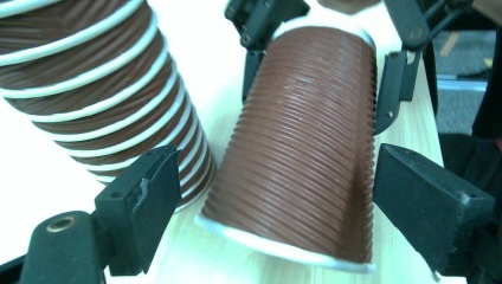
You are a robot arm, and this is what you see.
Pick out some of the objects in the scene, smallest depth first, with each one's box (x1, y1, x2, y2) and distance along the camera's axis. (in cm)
- brown paper cup stack: [195, 19, 375, 272]; 9.4 cm
- brown paper cup stack: [0, 0, 214, 211]; 11.4 cm

